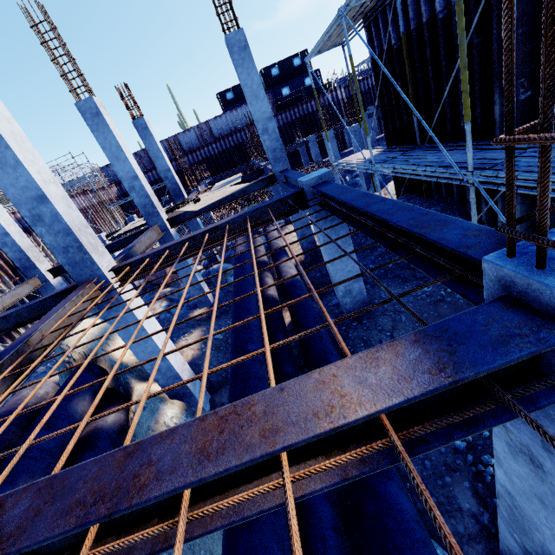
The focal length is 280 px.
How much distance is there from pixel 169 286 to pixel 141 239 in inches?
348

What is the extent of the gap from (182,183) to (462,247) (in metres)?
34.8

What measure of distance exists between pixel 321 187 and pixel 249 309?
3153 millimetres

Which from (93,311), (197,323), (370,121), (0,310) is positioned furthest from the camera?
(370,121)

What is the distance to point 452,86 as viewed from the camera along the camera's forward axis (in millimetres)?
6809

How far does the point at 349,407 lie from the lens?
1.16m

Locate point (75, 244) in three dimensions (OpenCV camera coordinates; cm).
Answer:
(-390, -63, 535)

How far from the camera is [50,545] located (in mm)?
1409

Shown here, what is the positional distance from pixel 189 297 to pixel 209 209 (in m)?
5.41

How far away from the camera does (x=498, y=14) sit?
5.13m

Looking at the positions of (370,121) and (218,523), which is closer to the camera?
(218,523)

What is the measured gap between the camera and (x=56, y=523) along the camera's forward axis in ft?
3.94

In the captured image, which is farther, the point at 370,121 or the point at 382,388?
the point at 370,121

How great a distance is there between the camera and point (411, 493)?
12.2 ft

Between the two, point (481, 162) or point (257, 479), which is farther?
point (481, 162)

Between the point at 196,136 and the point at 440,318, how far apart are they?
34.8 metres

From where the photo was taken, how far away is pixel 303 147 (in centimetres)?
2827

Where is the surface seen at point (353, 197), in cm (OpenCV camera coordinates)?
(103, -109, 376)

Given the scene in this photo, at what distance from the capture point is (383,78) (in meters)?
9.23

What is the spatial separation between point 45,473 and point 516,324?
301 inches

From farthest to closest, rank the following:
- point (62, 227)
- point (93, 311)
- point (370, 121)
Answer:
point (370, 121)
point (93, 311)
point (62, 227)

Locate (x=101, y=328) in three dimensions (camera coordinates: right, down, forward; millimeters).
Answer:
(-5430, 1561, 8539)

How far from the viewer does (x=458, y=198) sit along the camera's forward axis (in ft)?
26.5
